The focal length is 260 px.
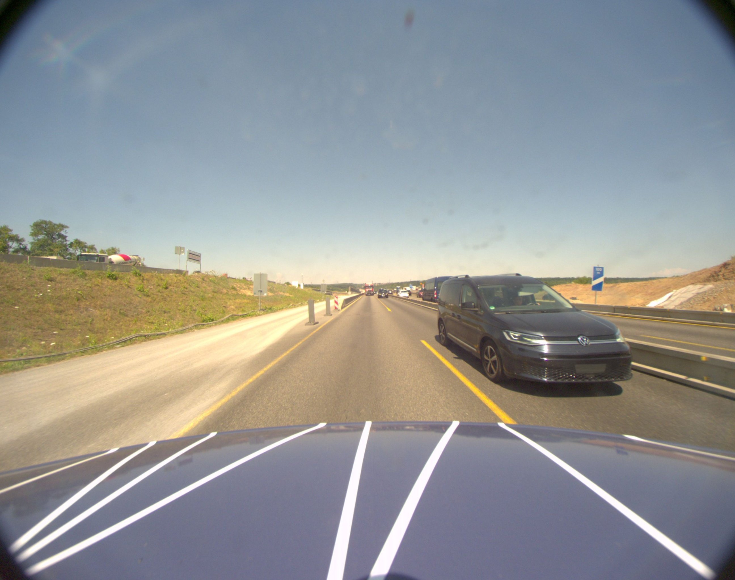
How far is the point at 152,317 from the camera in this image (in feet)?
47.8

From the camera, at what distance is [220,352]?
7.62 m

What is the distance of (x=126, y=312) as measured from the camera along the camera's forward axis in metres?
13.6

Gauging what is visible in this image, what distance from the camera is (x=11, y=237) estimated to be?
5804cm

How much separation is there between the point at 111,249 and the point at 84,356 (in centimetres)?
9598

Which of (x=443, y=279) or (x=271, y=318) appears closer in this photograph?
(x=271, y=318)

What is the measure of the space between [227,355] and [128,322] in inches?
394

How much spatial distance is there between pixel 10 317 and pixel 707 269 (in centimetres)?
7159

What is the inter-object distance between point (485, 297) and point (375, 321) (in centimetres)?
798

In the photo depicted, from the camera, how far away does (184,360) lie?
269 inches

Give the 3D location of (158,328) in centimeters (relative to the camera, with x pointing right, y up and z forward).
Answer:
(-1064, -180, 1308)

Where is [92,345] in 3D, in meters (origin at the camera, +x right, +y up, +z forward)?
(-9.53, -1.80, 8.88)

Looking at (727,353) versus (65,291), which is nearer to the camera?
(727,353)

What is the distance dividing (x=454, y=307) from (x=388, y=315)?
10.7 meters

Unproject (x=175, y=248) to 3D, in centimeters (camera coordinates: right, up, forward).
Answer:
(-1807, 416, 2407)

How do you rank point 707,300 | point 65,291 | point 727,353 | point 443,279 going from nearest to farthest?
point 727,353 → point 65,291 → point 443,279 → point 707,300

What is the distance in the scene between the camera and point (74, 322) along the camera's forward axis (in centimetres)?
1097

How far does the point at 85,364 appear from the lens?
267 inches

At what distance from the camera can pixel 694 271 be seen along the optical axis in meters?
42.4

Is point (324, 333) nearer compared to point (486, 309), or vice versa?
point (486, 309)

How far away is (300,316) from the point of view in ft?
58.8

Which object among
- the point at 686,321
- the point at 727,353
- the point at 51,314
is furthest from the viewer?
the point at 51,314

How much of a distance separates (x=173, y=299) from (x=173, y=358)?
13787mm
